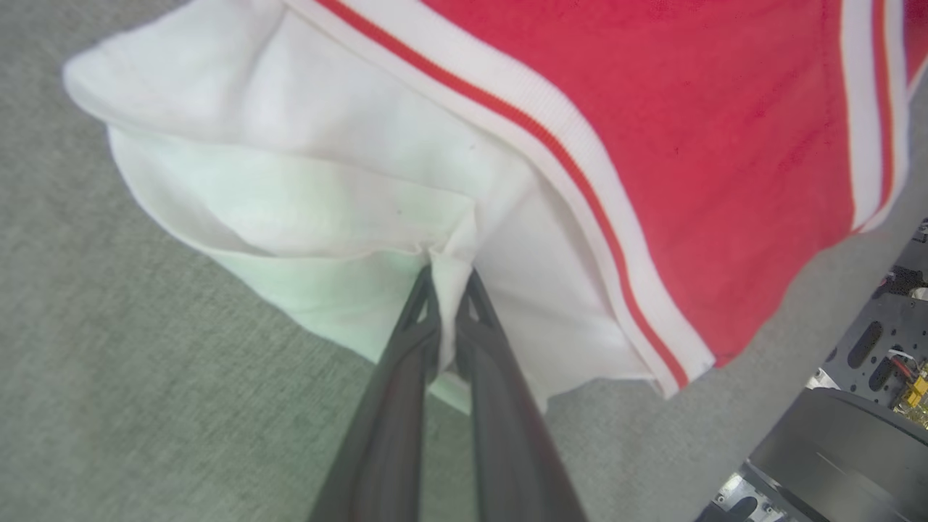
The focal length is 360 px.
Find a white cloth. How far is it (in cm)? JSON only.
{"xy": [298, 165], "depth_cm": 8.6}
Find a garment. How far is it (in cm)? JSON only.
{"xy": [626, 153], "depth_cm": 9.9}
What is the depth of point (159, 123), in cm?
7.8
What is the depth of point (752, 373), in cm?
11.9
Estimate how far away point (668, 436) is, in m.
0.117
